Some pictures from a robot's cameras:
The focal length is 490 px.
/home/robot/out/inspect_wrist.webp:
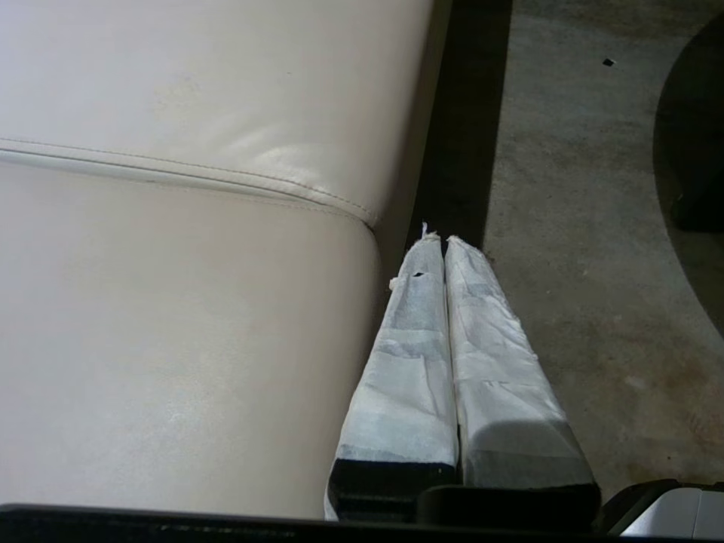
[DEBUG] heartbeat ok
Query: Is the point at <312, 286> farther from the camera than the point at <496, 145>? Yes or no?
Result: no
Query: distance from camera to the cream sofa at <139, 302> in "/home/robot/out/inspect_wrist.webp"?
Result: roughly 28.8 cm
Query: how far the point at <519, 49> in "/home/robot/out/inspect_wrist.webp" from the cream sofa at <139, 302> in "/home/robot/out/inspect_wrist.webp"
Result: roughly 88.4 cm
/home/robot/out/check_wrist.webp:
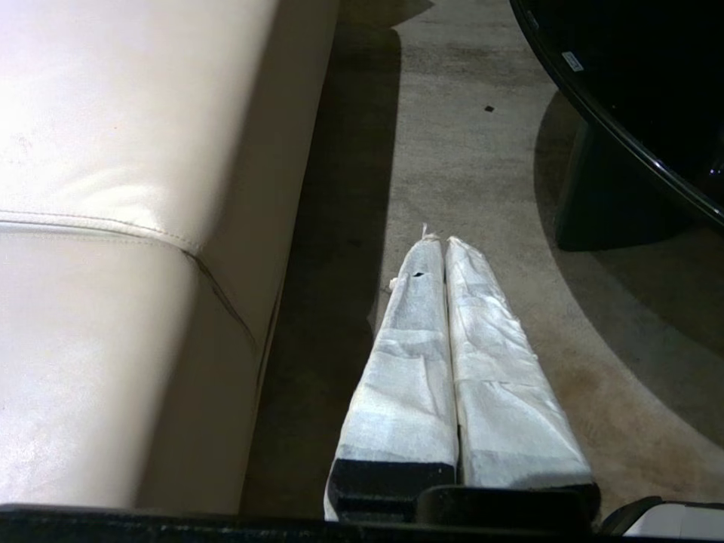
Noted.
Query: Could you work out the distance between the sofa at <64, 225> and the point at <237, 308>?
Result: roughly 15.1 cm
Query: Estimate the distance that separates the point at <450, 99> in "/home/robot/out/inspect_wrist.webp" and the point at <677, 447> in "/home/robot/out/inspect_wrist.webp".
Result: roughly 66.6 cm
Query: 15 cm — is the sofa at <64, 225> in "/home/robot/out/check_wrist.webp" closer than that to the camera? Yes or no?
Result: no
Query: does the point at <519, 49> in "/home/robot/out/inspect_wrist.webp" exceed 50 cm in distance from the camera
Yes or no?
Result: yes
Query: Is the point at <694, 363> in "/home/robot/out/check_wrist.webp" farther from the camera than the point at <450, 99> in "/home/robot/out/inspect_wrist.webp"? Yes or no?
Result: no
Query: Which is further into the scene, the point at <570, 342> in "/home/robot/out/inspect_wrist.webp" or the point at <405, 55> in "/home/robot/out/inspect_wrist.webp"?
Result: the point at <570, 342> in "/home/robot/out/inspect_wrist.webp"
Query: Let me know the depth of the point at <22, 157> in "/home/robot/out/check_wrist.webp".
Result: roughly 38.8 cm
